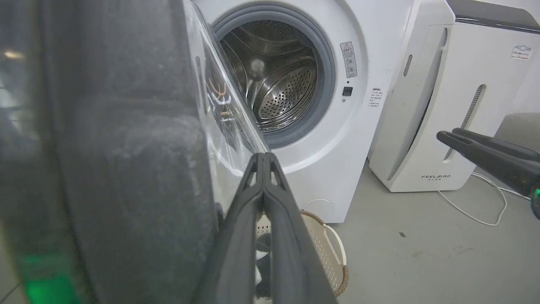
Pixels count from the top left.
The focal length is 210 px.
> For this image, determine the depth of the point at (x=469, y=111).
Approx. 72.8 cm
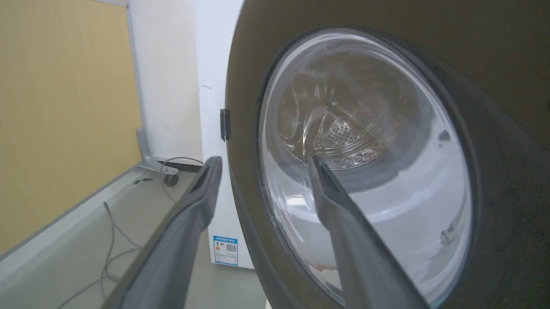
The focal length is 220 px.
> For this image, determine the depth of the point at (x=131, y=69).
Approx. 91.4 cm
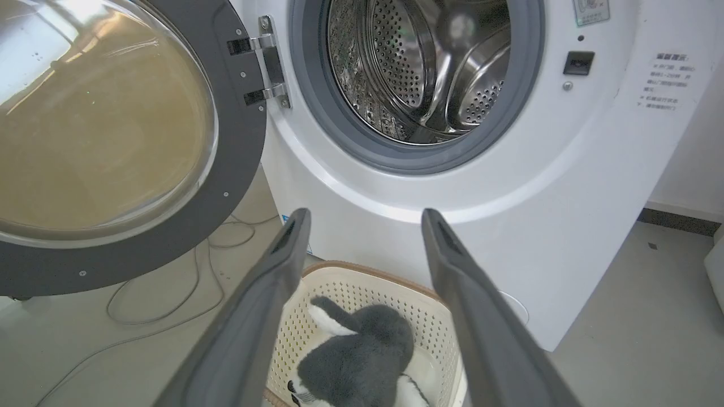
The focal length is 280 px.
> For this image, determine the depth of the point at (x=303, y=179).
Approx. 55.1 cm
